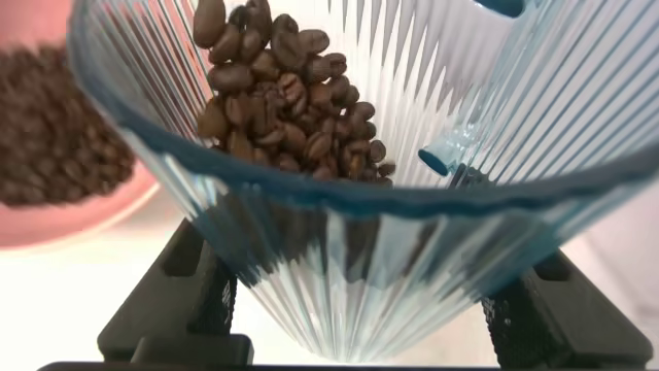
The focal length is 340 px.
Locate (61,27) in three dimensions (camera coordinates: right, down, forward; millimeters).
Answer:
(-149, -91, 185)

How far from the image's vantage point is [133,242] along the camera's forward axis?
0.692 ft

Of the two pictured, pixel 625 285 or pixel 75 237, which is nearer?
pixel 75 237

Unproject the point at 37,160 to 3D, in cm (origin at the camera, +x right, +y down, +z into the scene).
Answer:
(-14.7, -1.5, 16.8)

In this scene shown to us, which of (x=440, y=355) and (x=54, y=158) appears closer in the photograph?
(x=54, y=158)

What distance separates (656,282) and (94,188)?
2.046 feet

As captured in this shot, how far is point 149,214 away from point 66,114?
73mm

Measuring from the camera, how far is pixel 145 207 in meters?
0.22

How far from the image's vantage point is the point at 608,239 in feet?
1.40

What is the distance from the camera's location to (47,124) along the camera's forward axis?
172 millimetres

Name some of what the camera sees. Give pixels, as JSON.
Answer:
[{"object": "ribbed blue-grey cup", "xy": [381, 223]}, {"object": "bowl", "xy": [62, 210]}]

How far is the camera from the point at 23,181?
0.17 meters

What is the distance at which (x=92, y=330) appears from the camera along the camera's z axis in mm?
196

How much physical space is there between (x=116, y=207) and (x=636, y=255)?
565 mm

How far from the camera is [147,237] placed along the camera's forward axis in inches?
8.48

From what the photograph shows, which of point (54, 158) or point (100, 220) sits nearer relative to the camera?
point (100, 220)

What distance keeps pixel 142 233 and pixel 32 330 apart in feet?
0.24

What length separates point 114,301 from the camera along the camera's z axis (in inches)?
7.99
